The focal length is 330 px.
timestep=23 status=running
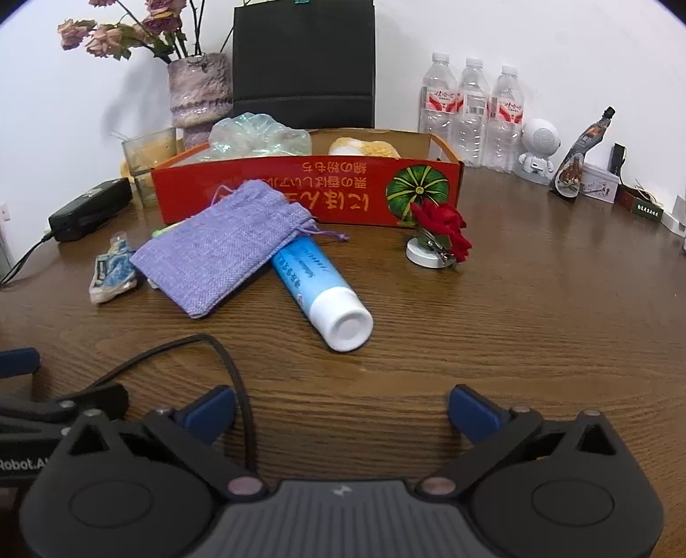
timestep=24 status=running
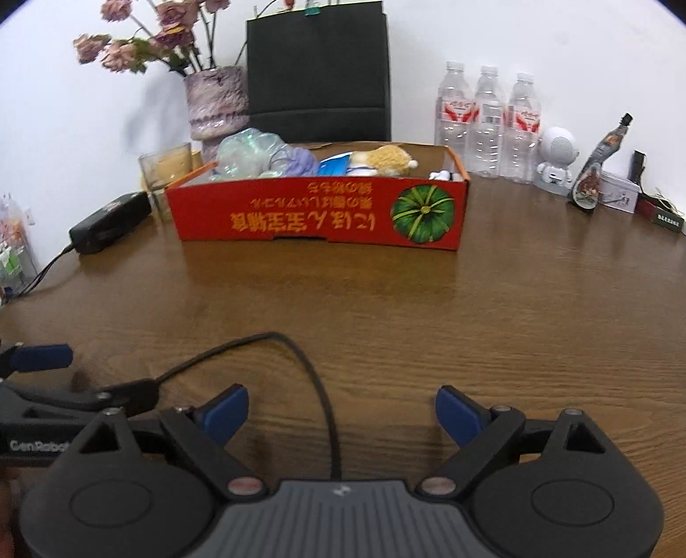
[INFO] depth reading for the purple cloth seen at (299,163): 392 millimeters
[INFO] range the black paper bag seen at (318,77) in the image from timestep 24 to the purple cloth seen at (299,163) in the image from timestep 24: 222 millimeters
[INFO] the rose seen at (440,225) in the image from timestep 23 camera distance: 230 millimeters
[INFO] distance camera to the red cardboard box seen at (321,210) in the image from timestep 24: 311 millimeters
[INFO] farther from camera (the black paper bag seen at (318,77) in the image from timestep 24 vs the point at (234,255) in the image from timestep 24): the black paper bag seen at (318,77) in the image from timestep 24
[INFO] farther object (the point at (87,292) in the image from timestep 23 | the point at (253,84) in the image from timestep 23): the point at (253,84) in the image from timestep 23
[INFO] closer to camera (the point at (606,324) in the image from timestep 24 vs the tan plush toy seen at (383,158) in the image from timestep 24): the point at (606,324) in the image from timestep 24
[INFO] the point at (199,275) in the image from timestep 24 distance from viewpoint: 292 millimeters
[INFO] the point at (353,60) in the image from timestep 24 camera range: 457 millimeters
